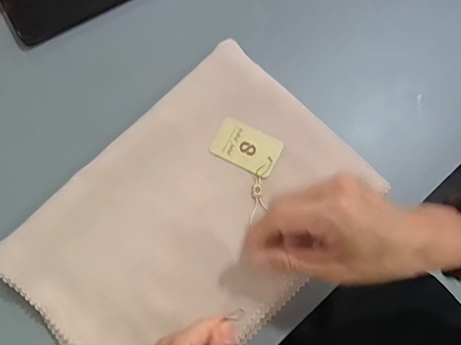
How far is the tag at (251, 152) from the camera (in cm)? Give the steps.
Edge pixels: (216, 133), (276, 163)
Physical size ≈ 6.5 cm
Size in pixels = √((276 - 216)² + (163 - 133)²) = 67 px
Focal length ≈ 400 px
Depth = focal length · physical size / size in pixels = 400 · 6.5 / 67 = 38.8 cm
